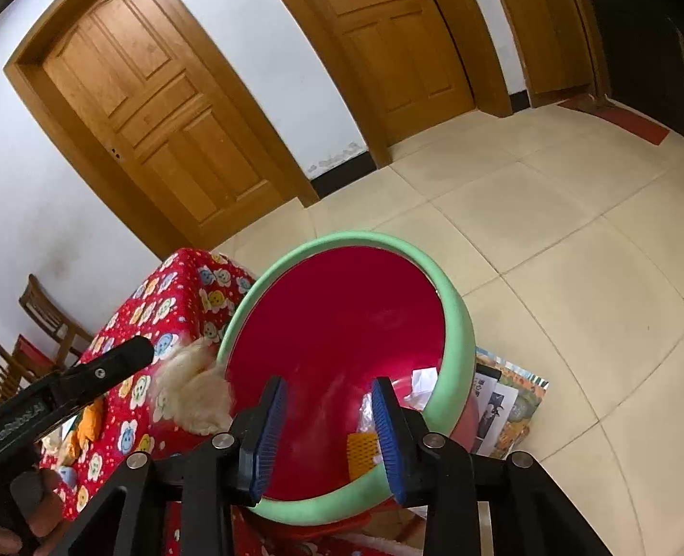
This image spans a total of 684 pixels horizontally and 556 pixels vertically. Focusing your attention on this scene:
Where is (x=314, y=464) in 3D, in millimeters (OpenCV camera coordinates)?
(-32, 221, 303)

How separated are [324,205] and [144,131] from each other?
44.71 inches

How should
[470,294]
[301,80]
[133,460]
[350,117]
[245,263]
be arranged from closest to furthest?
[133,460], [470,294], [301,80], [350,117], [245,263]

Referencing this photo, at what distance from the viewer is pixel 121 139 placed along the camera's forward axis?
1.22 meters

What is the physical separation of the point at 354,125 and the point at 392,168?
30.5 cm

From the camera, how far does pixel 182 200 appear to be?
5.147 ft

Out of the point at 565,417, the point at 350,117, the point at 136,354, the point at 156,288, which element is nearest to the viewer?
the point at 136,354

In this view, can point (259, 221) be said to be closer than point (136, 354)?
No

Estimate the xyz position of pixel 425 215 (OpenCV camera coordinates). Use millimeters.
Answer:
(327, -250, 1121)

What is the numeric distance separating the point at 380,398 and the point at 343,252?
0.633 feet

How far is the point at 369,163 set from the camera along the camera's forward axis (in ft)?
4.94

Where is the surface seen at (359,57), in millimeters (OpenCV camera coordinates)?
(108, -1227, 1305)

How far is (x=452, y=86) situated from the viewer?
1506mm

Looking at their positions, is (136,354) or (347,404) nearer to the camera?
(136,354)

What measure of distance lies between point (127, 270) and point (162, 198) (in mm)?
503

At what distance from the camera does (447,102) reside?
156.9 centimetres

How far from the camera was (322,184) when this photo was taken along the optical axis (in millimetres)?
1526

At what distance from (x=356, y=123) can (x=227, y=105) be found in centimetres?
68.9

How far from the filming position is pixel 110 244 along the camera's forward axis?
137.3 cm

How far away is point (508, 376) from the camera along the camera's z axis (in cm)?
34.8

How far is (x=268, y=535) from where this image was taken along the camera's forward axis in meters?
0.15

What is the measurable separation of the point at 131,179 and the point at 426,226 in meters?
1.64

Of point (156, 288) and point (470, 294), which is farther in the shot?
point (470, 294)
